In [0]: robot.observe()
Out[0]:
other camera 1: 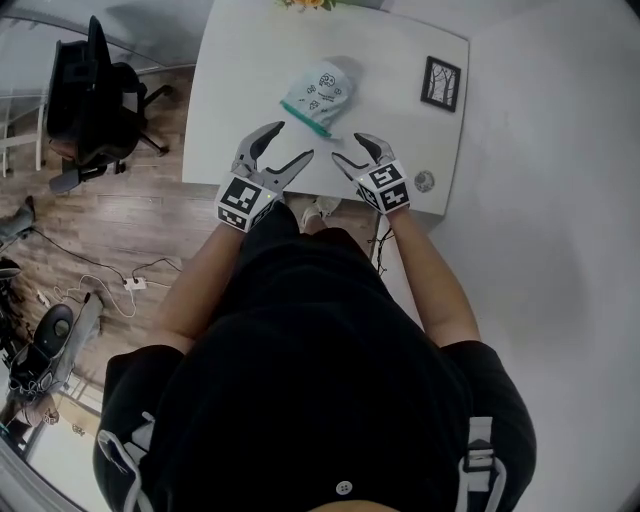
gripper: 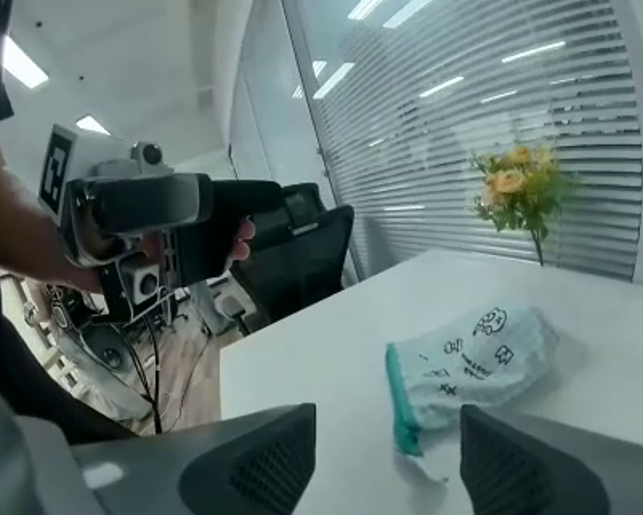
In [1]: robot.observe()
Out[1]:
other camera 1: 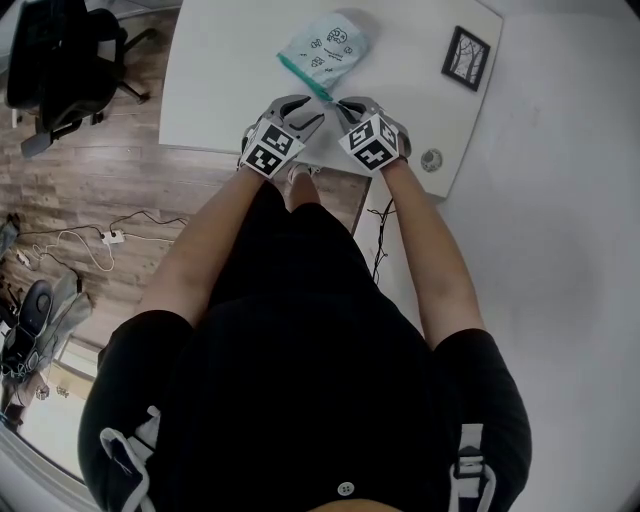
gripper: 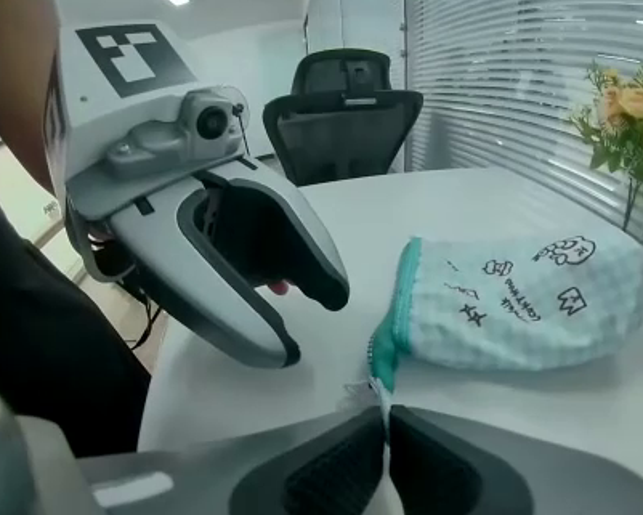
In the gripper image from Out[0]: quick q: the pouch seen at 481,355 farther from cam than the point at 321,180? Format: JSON {"estimate": false}
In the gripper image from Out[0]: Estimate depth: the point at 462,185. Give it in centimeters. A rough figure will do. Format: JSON {"estimate_cm": 54}
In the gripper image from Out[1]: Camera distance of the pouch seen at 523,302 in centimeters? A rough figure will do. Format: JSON {"estimate_cm": 12}
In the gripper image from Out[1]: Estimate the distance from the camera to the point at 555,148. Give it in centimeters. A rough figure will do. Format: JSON {"estimate_cm": 34}
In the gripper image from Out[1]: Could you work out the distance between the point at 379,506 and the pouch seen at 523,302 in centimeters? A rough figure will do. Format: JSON {"estimate_cm": 16}
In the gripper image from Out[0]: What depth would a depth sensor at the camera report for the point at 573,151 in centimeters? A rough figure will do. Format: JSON {"estimate_cm": 28}
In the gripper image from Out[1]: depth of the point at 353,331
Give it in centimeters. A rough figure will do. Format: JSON {"estimate_cm": 18}
